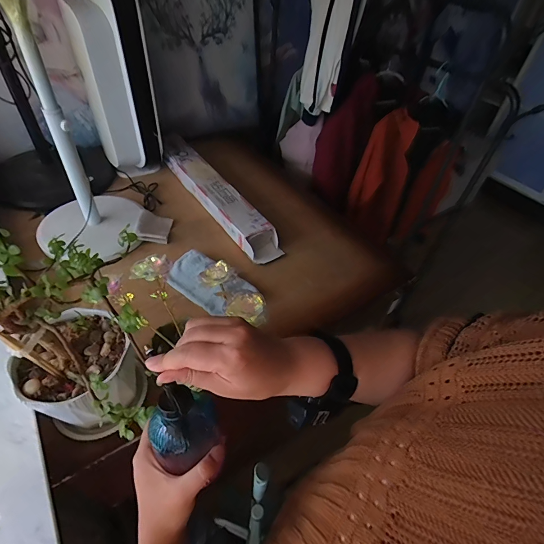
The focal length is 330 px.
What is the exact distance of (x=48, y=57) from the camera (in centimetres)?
111.6

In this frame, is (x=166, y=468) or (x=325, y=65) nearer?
(x=166, y=468)

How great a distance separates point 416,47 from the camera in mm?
1695

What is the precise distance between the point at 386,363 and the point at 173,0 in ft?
4.561

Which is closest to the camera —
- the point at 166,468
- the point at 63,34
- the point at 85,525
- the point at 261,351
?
the point at 261,351

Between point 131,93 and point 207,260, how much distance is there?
0.578 m

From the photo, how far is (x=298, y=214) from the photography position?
41.68 inches

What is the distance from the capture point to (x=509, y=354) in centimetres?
27.1

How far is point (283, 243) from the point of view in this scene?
99.6 centimetres

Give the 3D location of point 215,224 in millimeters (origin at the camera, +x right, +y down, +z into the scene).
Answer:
(-184, -154, 1067)

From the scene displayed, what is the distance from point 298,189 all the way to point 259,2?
2.491ft

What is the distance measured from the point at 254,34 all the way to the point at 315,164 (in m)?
0.571

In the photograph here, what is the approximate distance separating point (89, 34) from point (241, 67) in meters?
0.640

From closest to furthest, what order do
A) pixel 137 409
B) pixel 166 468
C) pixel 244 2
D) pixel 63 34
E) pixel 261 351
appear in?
pixel 261 351 < pixel 166 468 < pixel 137 409 < pixel 63 34 < pixel 244 2

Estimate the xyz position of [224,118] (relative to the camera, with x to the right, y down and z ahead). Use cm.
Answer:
(-20.1, -64.9, 139.7)

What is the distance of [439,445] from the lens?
262 millimetres

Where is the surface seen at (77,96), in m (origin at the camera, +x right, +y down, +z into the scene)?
(-0.711, -0.642, 1.205)

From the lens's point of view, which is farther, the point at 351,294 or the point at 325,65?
the point at 325,65

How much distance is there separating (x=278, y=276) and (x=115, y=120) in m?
0.713

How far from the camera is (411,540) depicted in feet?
0.756

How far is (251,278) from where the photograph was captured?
934 mm

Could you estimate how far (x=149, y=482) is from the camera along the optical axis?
361mm

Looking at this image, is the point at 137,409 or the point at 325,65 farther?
the point at 325,65
